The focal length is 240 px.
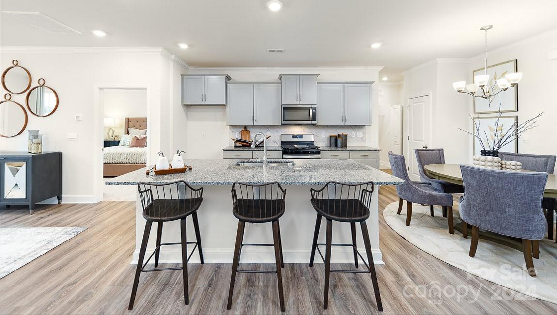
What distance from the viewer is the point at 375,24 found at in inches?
120

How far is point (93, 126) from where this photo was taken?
3.98 m

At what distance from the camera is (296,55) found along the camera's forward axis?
420 cm

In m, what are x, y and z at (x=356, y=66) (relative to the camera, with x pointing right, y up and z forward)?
(1.57, 1.83, 4.88)

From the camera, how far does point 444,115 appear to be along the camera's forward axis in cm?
459

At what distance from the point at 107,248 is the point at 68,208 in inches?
78.9

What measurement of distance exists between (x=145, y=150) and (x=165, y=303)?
5158mm

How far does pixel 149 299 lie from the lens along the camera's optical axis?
67.3 inches

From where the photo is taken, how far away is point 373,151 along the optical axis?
447 centimetres

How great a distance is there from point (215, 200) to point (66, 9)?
278 centimetres

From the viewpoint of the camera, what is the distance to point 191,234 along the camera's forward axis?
220 cm

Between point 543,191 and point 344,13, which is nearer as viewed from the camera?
point 543,191

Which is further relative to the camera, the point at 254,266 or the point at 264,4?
the point at 264,4

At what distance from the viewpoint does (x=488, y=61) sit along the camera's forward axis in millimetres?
4129

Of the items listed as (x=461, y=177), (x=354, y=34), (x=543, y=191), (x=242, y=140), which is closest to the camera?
(x=543, y=191)

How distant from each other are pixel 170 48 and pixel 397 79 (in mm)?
5445

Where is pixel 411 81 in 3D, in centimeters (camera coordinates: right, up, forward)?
(291, 167, 530)

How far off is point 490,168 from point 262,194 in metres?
2.37

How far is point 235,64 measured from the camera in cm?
473

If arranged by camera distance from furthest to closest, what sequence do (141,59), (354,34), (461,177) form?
(141,59), (354,34), (461,177)

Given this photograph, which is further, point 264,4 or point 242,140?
point 242,140

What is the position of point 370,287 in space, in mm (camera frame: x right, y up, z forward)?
(698, -982, 1840)

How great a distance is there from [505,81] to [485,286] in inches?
99.6
